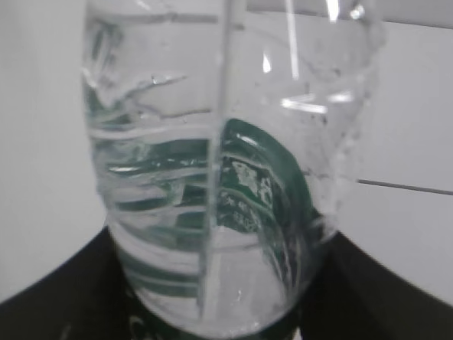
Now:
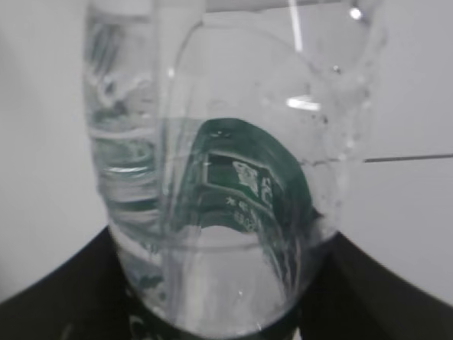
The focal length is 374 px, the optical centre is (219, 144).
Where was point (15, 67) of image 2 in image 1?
[24, 9]
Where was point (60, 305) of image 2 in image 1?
on the gripper
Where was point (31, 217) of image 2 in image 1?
[7, 168]
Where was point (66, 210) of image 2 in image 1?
[41, 168]
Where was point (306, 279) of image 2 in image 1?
on the gripper
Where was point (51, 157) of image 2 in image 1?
[39, 110]
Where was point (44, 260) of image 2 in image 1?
[10, 215]
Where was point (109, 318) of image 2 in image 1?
on the gripper
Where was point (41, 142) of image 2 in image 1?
[32, 93]
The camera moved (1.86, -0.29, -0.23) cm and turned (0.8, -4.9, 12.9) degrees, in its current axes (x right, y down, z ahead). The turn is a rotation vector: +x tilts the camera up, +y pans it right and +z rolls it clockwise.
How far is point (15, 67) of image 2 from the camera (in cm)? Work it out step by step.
Same point in image 1: (24, 9)
Lens distortion: small
Corrected for the turn = (24, 9) rotated by (-0.8, 4.9, -12.9) degrees = (40, 62)
Parallax in x = 40 − 15 = 25 px
Pixels from centre = 40 − 219 = -179 px
Depth = (focal length × move right − pixels from centre × move ahead) ÷ parallax = (374 × 1.86 − (-179) × (-0.23)) ÷ 25 = (695.64 − 41.17) ÷ 25 = 654.47 ÷ 25 = 26.2 cm
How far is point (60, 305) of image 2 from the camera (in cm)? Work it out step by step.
Same point in image 1: it moves with the camera, so can't triangulate
Depth ≈ 6.7 cm
